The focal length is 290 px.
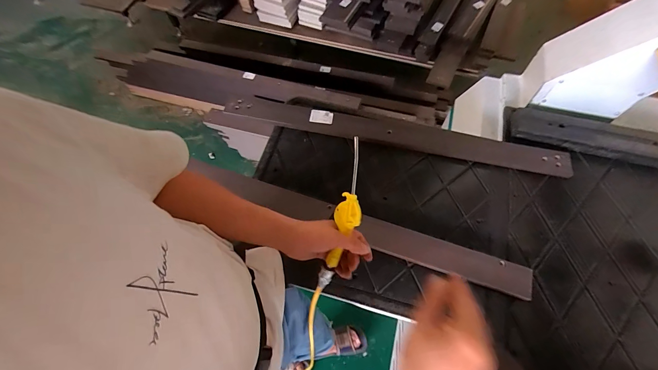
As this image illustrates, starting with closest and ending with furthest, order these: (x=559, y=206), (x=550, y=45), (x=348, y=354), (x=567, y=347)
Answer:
1. (x=567, y=347)
2. (x=559, y=206)
3. (x=550, y=45)
4. (x=348, y=354)

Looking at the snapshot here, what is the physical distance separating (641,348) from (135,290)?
87.1 cm

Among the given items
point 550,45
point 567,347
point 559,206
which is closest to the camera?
point 567,347

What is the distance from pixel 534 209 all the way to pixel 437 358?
566 millimetres

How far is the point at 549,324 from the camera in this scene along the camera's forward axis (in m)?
0.593

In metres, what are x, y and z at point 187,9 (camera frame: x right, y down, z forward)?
(-0.798, -0.989, 1.660)

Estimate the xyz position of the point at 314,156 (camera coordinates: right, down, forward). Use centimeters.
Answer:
(-3.8, -7.4, 76.6)

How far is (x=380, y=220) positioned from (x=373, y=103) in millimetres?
1048

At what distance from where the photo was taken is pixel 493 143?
0.770m

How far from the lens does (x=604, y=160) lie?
2.431ft

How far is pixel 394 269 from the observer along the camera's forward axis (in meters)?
0.643

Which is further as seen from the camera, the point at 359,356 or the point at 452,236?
the point at 359,356

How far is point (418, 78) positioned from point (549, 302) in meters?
1.267

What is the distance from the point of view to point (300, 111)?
78.3cm

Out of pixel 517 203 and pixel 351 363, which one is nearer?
pixel 517 203

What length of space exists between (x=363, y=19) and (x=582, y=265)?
4.567ft

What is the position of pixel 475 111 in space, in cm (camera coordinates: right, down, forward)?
(44.4, -22.1, 89.2)

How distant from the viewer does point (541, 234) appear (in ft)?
2.205

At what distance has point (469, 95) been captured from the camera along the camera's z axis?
0.951 meters

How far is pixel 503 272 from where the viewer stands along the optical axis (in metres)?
0.618

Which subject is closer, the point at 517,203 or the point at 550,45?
the point at 517,203

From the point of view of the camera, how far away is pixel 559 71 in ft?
2.349

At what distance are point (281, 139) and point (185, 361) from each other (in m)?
0.592
